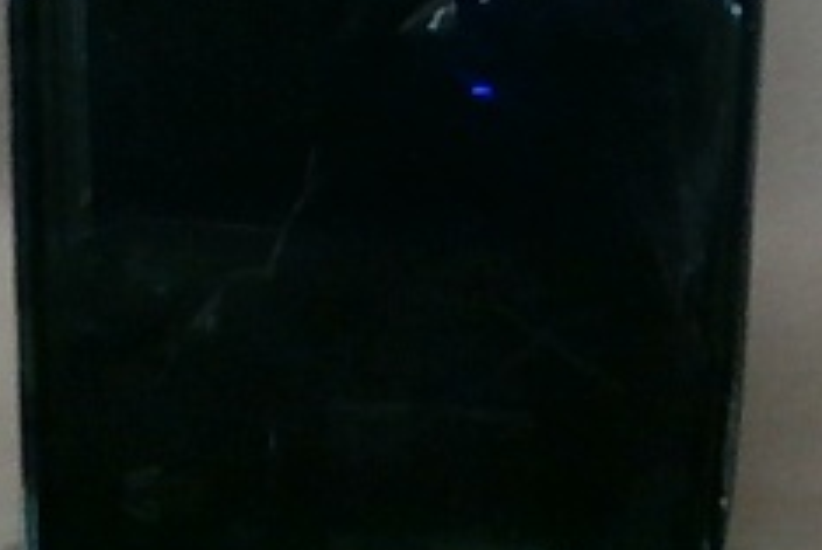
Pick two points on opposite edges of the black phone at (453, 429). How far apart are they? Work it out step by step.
Real size ~ 6.8 cm
Edges: (26, 429), (732, 429)
Size in pixels = 732 - 26 = 706 px
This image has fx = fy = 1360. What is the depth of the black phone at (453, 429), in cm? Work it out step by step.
Depth = focal length * real size / size in pixels = 1360 * 6.8 / 706 = 13.1 cm
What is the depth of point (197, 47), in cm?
12.4
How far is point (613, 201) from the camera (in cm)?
12.3
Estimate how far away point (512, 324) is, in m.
0.13
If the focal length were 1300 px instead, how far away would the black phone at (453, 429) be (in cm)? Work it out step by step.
Depth = focal length * real size / size in pixels = 1300 * 6.8 / 706 = 12.5 cm
